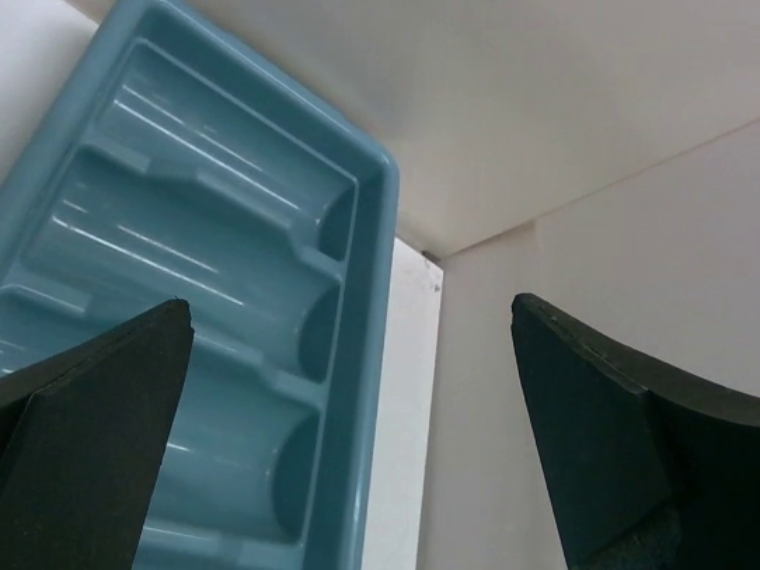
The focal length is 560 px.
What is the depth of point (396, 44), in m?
0.492
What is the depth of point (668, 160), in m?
0.543
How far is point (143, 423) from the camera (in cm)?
11.7
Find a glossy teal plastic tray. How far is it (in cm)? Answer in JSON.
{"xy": [185, 173], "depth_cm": 42.1}
